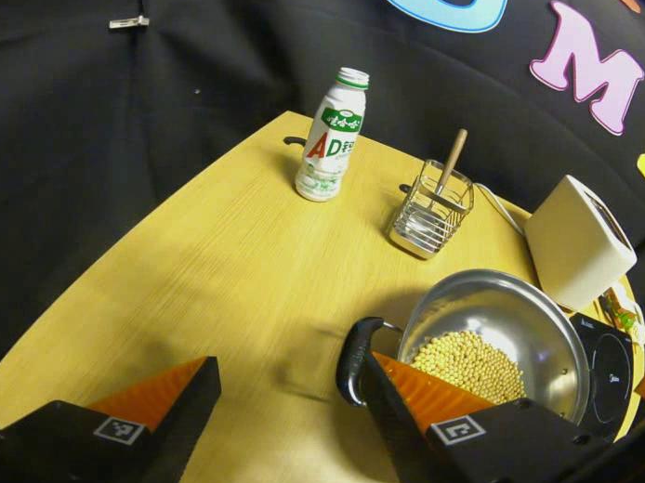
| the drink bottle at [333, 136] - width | 2.1 inches. |
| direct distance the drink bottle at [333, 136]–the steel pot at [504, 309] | 12.2 inches. |
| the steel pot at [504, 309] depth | 11.1 inches. |
